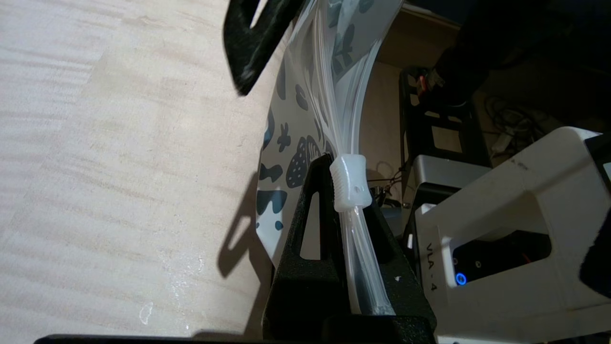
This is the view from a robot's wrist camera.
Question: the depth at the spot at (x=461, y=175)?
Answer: 0.493 metres

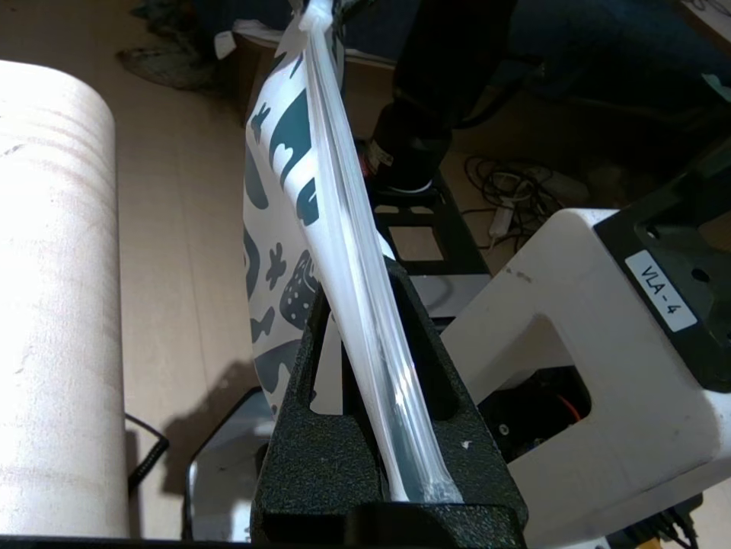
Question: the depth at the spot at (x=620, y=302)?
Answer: 0.247 metres

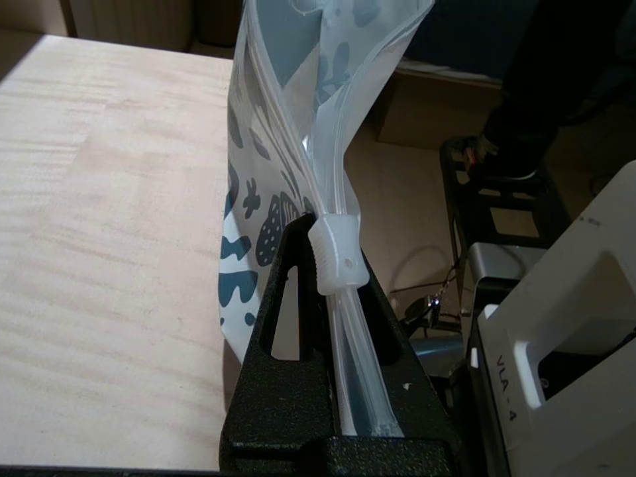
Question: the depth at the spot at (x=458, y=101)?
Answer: 1.439 metres

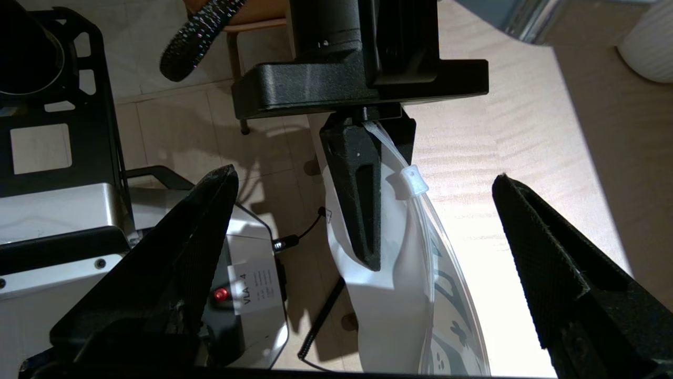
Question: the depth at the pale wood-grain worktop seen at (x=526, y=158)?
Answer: 0.273 metres

